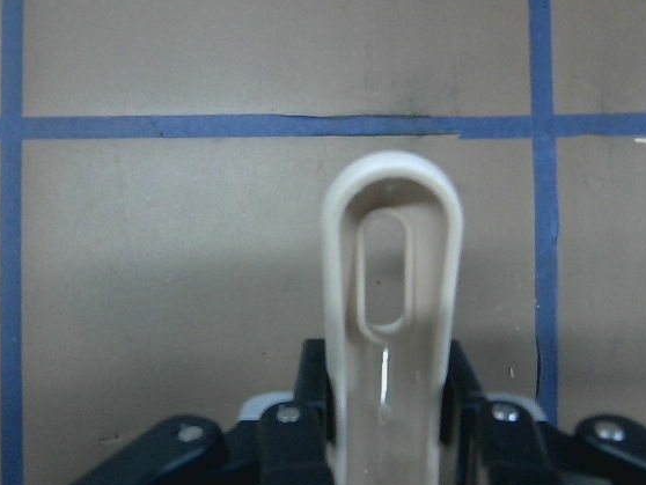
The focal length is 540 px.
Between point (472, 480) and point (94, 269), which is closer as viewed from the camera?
point (472, 480)

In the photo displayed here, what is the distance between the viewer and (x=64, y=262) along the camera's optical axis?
0.249 metres

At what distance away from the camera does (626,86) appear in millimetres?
237

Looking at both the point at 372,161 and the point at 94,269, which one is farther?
the point at 94,269

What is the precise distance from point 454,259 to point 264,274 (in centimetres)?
12.1

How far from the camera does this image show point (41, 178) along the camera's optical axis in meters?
0.252

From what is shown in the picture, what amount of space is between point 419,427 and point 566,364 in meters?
0.113

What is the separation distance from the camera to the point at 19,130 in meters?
0.253

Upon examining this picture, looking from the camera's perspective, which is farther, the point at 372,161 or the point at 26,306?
the point at 26,306

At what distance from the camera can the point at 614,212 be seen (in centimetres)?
23.6

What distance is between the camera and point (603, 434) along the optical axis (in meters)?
0.102

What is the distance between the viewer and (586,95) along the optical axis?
23.8 centimetres

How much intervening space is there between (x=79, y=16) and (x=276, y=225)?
0.138m

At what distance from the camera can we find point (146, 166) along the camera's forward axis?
0.826ft

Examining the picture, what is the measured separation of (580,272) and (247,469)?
0.611 ft

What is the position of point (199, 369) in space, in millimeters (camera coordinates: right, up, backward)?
(-55, -57, -242)

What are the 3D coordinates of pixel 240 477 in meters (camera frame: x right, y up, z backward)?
(-0.016, -0.046, -0.106)

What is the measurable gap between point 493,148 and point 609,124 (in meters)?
0.053

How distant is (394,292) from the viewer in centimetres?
24.0

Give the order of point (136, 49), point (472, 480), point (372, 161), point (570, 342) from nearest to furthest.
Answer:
1. point (472, 480)
2. point (372, 161)
3. point (570, 342)
4. point (136, 49)

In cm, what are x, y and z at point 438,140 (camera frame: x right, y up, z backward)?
(5.3, 4.7, -24.4)

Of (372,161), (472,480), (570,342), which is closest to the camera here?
(472,480)

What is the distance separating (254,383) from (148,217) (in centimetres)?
9.0
